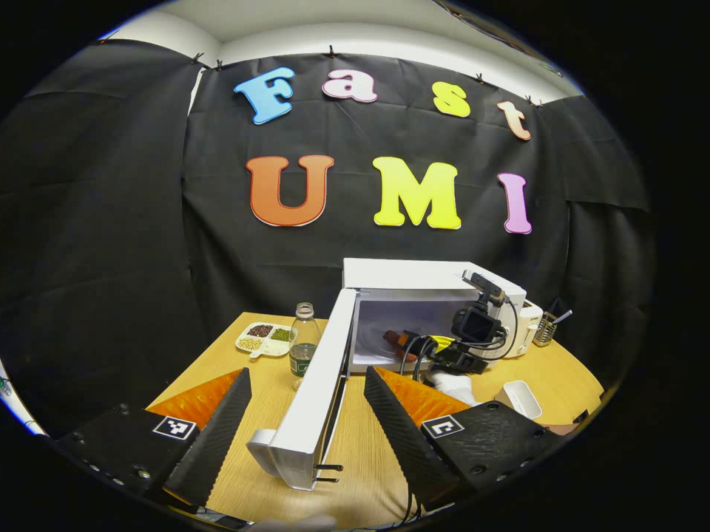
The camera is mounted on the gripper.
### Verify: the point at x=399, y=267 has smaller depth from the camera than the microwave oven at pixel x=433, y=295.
no

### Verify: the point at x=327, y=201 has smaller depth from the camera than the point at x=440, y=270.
no

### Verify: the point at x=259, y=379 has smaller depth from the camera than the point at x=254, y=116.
yes

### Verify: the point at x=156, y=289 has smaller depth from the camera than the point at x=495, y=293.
no

